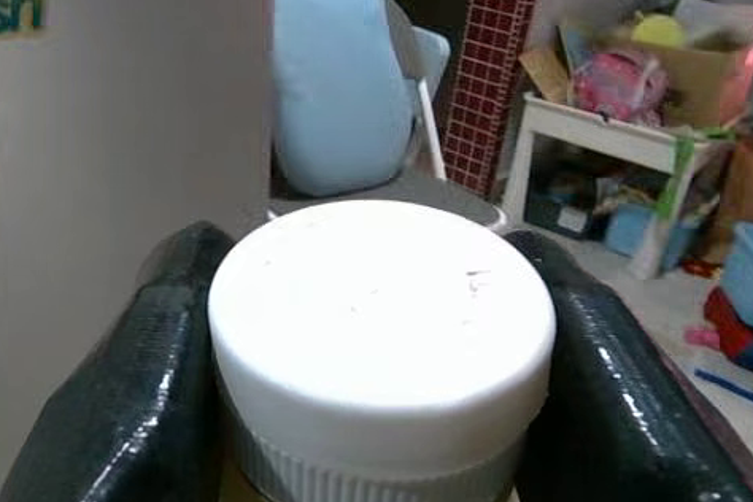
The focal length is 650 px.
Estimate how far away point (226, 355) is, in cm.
6.2
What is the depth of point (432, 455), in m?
0.059
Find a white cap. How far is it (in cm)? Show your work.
Location: (382, 331)
Edges: (220, 368), (547, 368)
Size in pixels = 547 - 220 = 327 px
Actual size ~ 3.2 cm
Distance = focal length * actual size / size in pixels = 650 * 3.2 / 327 = 6.4 cm
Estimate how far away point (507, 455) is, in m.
0.064
